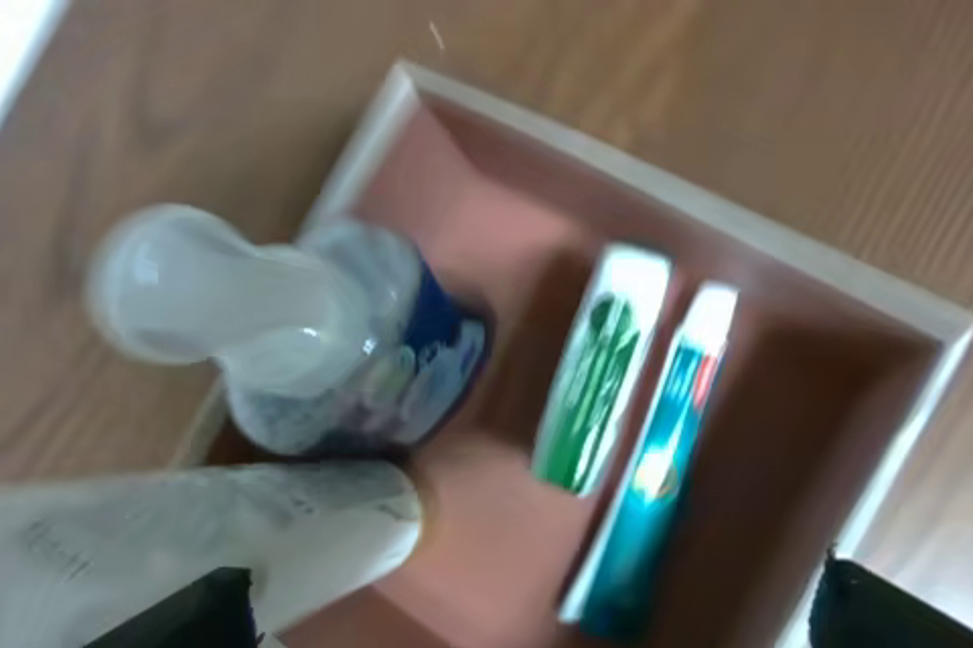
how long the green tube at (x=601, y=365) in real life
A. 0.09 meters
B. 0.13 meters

A

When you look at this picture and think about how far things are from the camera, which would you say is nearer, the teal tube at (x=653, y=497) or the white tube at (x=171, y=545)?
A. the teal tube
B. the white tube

B

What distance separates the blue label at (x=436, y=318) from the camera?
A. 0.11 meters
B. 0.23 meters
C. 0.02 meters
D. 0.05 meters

B

